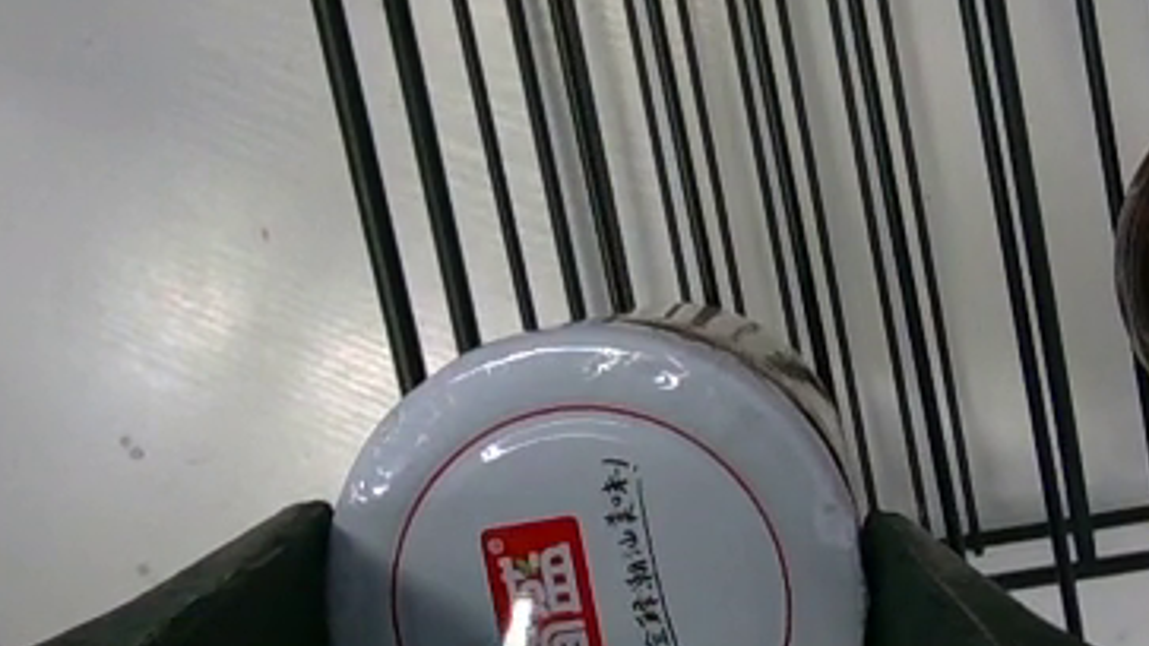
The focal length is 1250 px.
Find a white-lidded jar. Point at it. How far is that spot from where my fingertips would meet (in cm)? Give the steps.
Where the fingertips would meet: pixel (595, 537), depth ≈ 14.9 cm
White-lidded jar: pixel (599, 590), depth ≈ 13.8 cm
Forward = object depth - fingertip depth = 13.8 - 14.9 = -1.1 cm
Right of the fingertips ≈ 0.1 cm
Down from the fingertips ≈ 0.4 cm
Distance = √(forward² + right² + down²) = √((-1.1)² + 0.1² + 0.4²) = 1.2 cm
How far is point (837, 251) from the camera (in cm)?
35.8
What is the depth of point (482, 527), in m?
0.14
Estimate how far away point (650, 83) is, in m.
0.36
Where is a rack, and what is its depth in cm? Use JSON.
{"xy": [552, 11], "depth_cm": 35.0}
